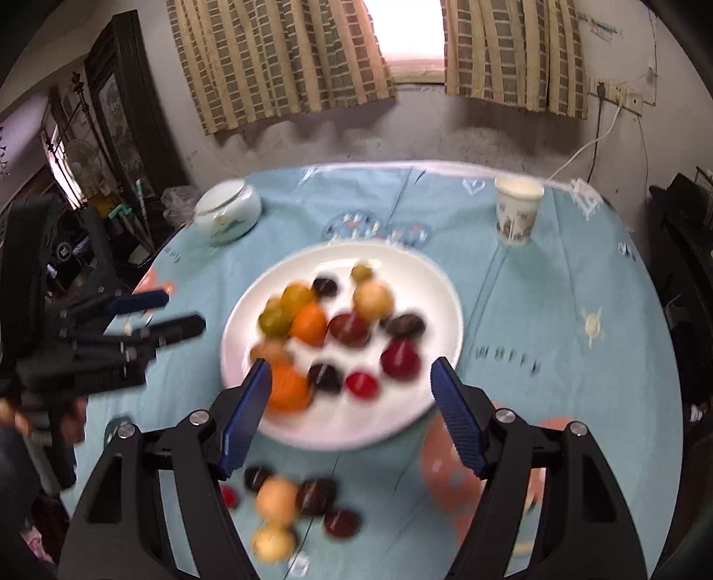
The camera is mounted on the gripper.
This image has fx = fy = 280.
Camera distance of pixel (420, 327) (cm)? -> The depth is 24.2 centimetres.
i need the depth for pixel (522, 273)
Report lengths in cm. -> Close to 29.7 centimetres.
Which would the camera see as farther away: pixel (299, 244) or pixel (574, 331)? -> Pixel (299, 244) is the farther one.
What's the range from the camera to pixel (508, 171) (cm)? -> About 83.4 centimetres from the camera.
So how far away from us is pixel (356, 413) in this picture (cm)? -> Roughly 22.8 centimetres from the viewpoint.
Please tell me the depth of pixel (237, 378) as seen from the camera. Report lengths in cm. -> Somewhere near 25.5 centimetres.
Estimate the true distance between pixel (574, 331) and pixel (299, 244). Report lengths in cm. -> Straight line: 39.7 centimetres.
